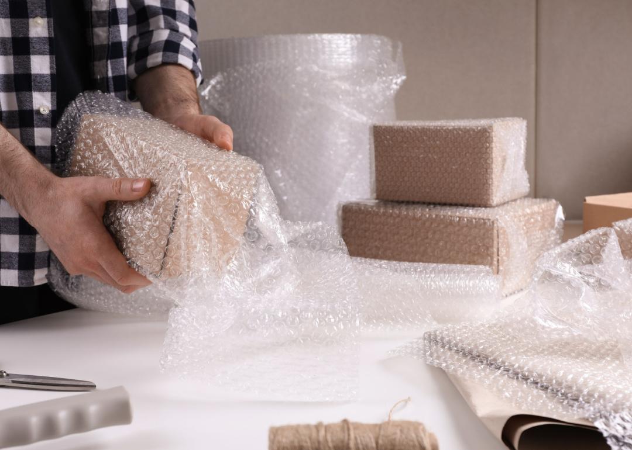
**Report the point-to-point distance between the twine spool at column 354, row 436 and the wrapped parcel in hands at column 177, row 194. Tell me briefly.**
Looks like 1.1ft.

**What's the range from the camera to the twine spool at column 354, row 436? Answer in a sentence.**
I'd estimate 2.4ft.

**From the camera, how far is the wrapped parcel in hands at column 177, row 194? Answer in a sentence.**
I'd say 3.1ft.

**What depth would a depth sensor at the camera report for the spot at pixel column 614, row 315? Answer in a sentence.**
It's about 3.1ft away.

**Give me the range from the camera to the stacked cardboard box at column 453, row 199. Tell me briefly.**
Approximately 4.2ft.

